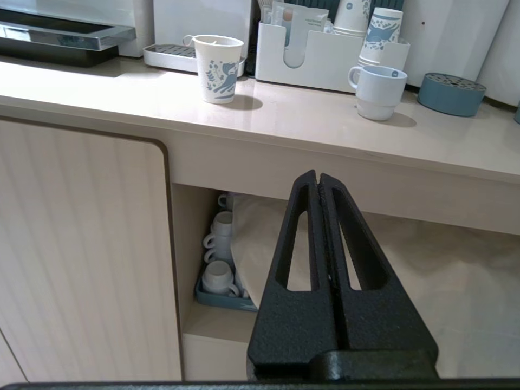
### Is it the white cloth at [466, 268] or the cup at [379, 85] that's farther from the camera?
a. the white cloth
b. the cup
a

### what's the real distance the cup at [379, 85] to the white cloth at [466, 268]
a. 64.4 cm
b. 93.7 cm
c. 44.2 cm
c

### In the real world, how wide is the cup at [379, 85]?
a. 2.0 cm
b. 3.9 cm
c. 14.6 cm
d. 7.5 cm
d

